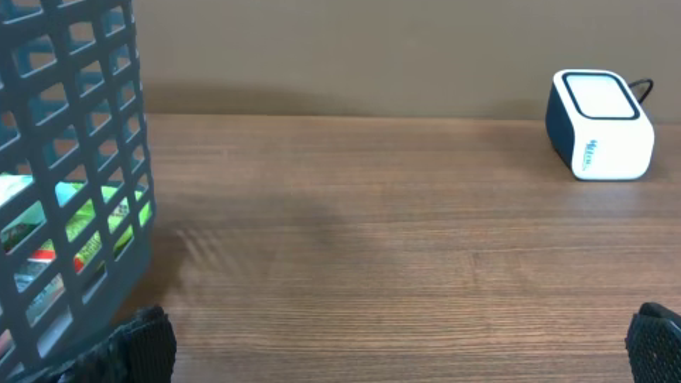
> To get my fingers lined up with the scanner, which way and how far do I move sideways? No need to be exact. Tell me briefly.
8 inches right, more or less.
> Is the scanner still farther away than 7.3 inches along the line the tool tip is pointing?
yes
